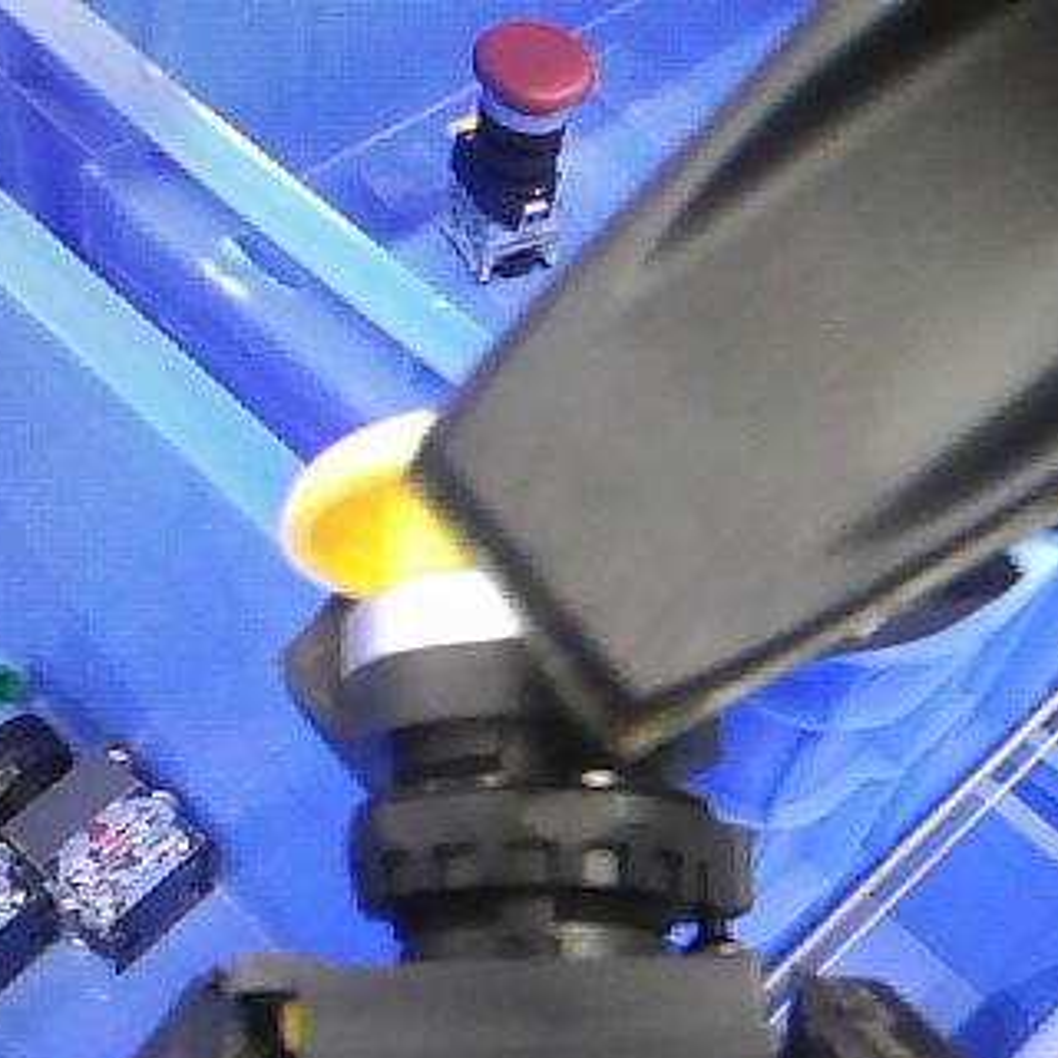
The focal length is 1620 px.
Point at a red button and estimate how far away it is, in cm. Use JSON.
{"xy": [533, 67], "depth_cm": 50.9}
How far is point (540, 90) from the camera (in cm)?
50.5
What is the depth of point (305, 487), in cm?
11.6
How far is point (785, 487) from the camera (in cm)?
9.3
